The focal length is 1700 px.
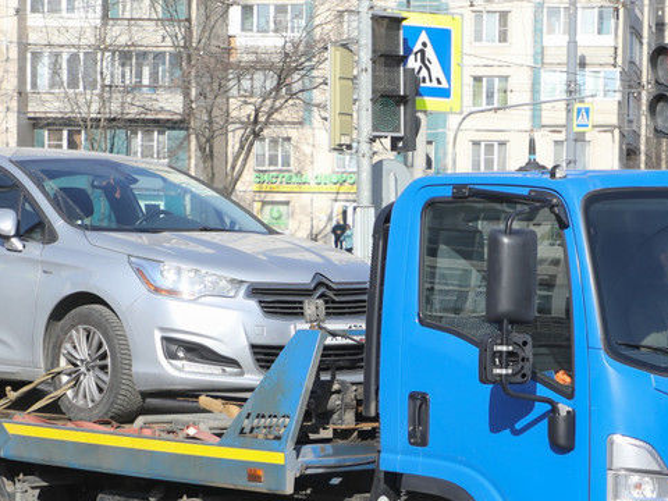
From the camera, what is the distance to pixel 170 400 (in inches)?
338

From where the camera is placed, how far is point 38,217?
30.2 ft

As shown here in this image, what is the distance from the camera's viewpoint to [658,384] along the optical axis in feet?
20.5

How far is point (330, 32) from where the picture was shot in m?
64.7

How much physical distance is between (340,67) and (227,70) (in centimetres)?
4834

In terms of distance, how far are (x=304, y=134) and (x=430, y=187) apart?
205ft

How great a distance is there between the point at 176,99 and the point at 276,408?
187 feet

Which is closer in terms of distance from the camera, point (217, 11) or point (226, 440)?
point (226, 440)

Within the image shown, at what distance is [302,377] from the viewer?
7337 mm

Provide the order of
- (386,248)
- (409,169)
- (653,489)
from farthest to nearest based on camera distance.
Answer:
(409,169) > (386,248) > (653,489)

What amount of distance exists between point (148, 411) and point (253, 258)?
0.94 metres

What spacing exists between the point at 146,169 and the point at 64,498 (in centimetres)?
200

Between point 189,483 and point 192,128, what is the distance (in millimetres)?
54789

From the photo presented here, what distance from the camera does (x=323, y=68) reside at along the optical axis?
63572 millimetres

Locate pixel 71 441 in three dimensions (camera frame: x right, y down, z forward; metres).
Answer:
(-1.25, 0.92, 8.27)

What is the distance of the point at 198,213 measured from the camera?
956 centimetres

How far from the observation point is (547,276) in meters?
6.56

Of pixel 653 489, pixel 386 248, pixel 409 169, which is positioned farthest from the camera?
pixel 409 169

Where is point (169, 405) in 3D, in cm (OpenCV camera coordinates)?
(-83, 78, 866)

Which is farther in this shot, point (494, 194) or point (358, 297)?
point (358, 297)

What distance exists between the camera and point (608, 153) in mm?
64672

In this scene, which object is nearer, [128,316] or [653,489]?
[653,489]

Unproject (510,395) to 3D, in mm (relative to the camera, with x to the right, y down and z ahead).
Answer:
(688, 570, 6607)
